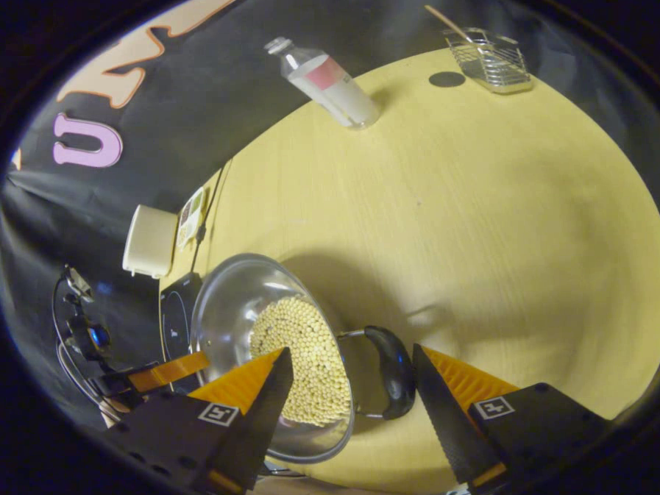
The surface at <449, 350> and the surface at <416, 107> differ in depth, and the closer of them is the surface at <449, 350>.
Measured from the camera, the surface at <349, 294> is 9.3 in away.
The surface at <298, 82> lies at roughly 8.3 in from the camera.
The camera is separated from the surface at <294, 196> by 13.2 in.
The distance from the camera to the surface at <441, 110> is 8.9 in.
